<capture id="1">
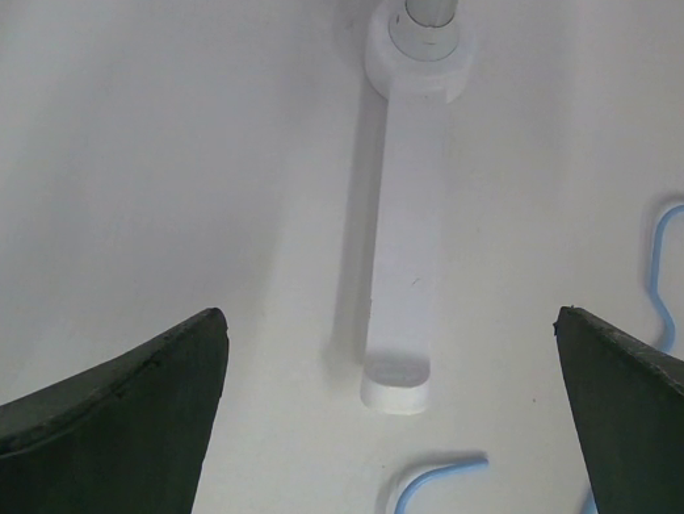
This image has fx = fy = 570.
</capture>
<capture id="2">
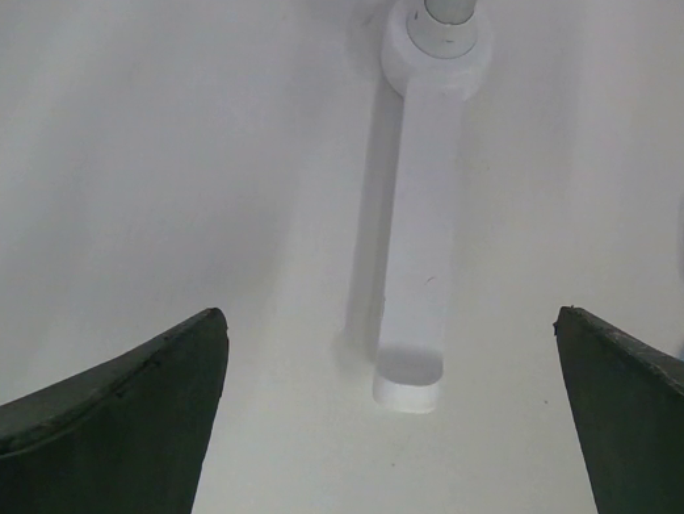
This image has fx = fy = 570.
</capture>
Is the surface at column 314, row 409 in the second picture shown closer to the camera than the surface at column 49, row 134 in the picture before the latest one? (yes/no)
Yes.
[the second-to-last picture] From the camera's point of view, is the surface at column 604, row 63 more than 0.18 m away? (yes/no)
Yes.
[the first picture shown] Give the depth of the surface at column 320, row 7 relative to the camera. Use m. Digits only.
0.324
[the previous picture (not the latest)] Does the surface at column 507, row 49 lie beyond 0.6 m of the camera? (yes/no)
No.
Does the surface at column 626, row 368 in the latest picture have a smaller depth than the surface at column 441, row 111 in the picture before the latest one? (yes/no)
Yes.
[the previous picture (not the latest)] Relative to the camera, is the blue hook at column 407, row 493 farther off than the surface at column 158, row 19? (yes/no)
No.
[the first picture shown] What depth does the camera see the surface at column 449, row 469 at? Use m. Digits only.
0.248
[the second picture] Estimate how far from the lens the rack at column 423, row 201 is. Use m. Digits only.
0.263
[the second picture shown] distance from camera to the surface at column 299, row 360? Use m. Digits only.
0.263
